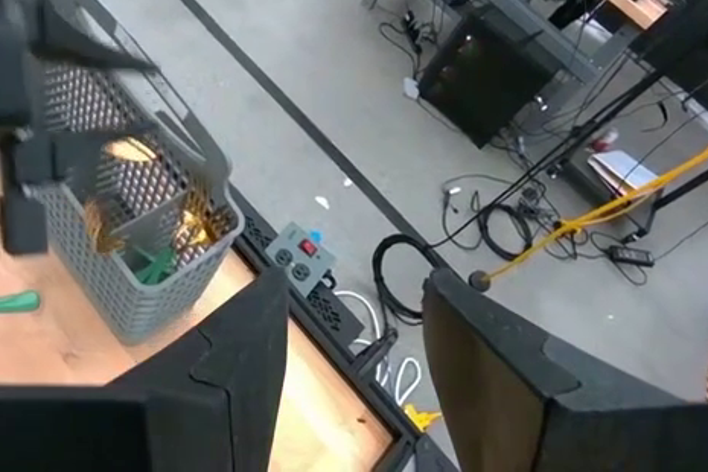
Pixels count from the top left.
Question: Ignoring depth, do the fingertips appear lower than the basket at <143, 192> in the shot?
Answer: Yes.

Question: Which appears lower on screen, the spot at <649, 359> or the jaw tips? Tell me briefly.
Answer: In the image, the spot at <649, 359> appears lower than the jaw tips.

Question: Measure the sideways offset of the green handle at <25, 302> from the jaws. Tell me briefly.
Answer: Roughly 273 mm left for the green handle at <25, 302>.

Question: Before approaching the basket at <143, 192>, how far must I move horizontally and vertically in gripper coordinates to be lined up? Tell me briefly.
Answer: Move 177 mm left and 108 mm down.

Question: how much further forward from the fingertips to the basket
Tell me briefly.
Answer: About 361 mm along the axis.

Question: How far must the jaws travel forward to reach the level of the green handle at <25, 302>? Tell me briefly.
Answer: Roughly 287 mm.

